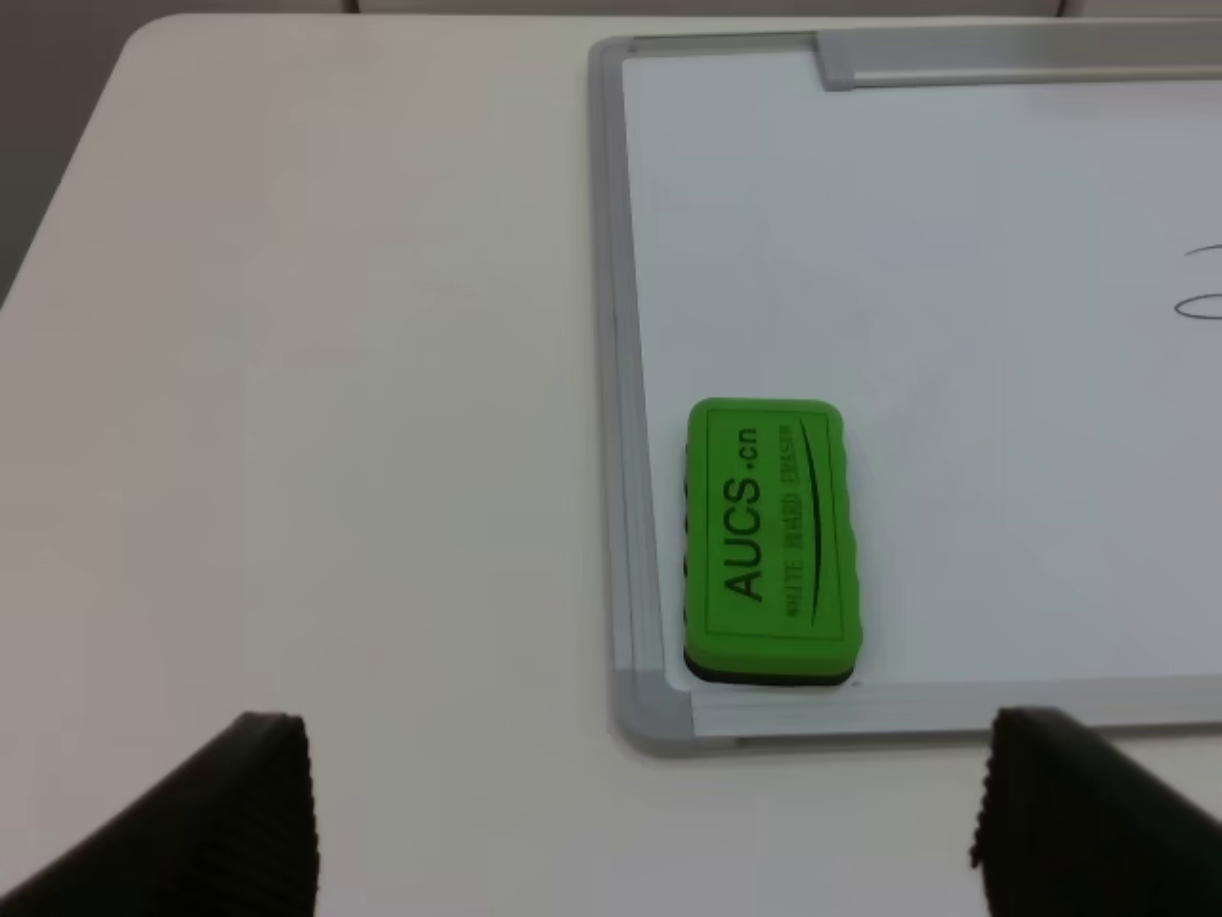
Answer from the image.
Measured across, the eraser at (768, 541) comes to six centimetres.
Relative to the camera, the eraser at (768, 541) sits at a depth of forty centimetres.
